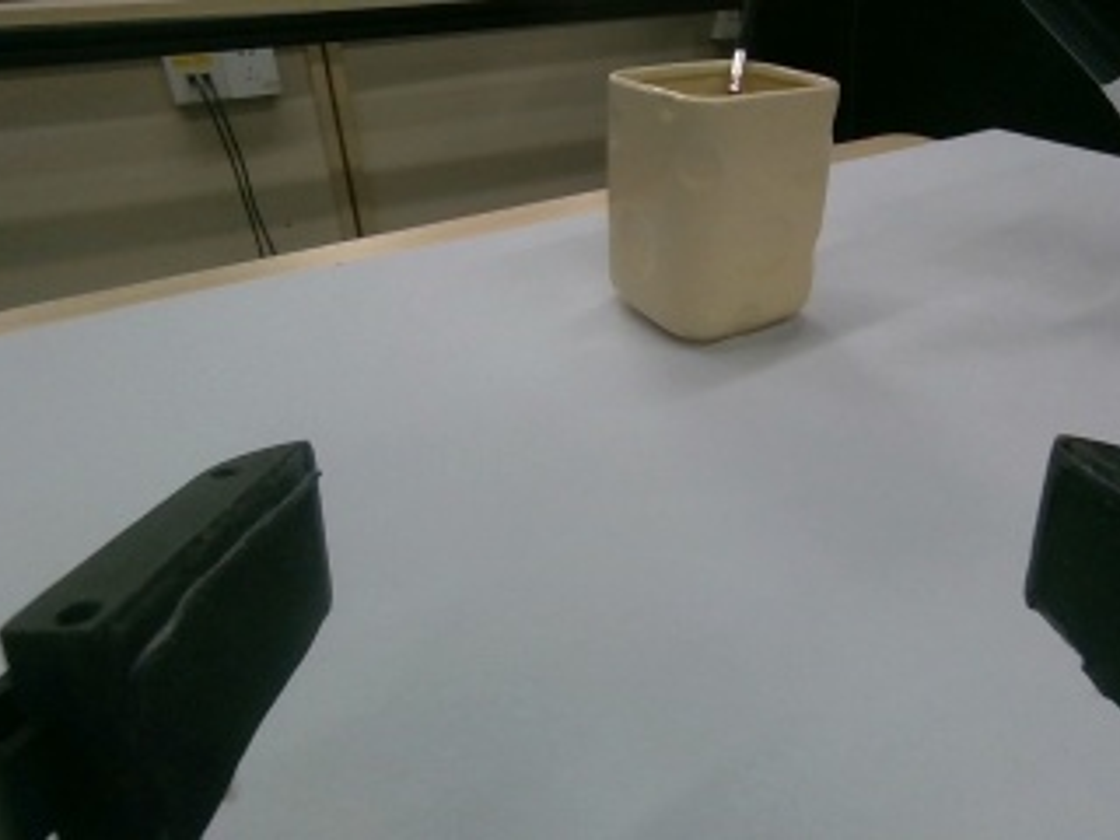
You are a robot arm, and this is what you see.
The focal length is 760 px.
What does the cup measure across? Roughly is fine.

95 mm

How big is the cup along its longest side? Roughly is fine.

137 mm

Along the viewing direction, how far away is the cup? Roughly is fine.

299 mm

